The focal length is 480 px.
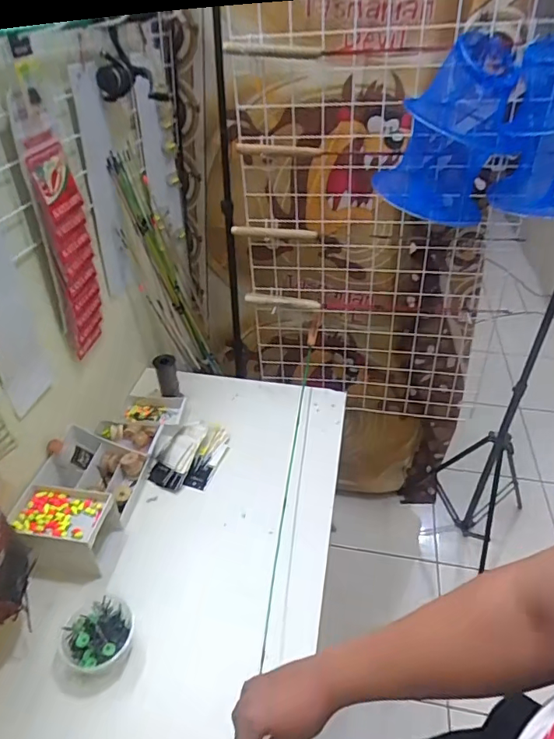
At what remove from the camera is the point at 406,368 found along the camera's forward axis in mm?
1292

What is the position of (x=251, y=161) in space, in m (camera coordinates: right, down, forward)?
(-0.054, -0.444, 1.028)

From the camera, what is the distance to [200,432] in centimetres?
96.4

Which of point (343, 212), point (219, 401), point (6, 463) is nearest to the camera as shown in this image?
point (6, 463)

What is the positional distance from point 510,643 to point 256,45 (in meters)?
0.979

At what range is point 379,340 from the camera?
4.096ft

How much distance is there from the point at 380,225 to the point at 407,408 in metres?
0.553

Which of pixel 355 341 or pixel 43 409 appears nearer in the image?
pixel 43 409

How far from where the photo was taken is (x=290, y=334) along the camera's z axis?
4.295 feet

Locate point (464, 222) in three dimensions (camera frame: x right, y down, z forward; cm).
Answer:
(39.2, -30.8, 101.1)

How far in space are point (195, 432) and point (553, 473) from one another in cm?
141.6

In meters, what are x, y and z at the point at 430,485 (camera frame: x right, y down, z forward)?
(0.538, 0.407, 1.687)

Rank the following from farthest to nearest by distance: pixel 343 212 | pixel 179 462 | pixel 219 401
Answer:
1. pixel 343 212
2. pixel 219 401
3. pixel 179 462

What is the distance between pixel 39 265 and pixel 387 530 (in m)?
1.301

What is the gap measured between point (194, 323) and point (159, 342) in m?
0.101

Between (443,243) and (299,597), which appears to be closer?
(299,597)

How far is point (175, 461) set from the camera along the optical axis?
0.922 meters

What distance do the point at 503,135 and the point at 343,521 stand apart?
117.8 cm

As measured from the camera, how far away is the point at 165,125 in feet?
3.364

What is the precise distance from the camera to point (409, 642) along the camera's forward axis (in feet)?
1.489

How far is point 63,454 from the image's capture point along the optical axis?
84.0 centimetres

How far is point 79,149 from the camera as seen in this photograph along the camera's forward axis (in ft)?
2.662

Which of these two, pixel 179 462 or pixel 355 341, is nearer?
pixel 179 462
